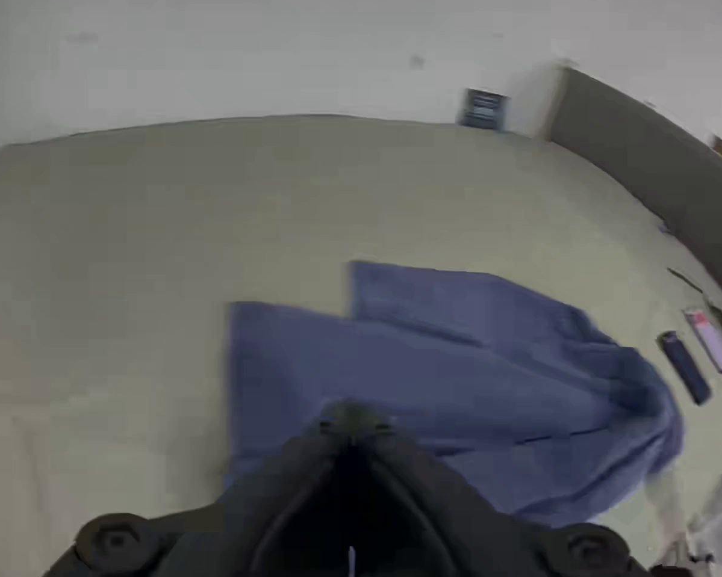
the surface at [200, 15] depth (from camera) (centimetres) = 61.5
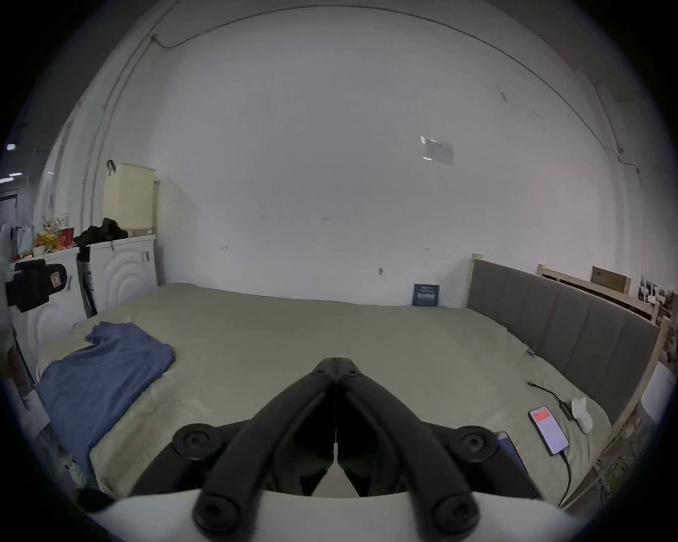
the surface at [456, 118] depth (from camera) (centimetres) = 94.3
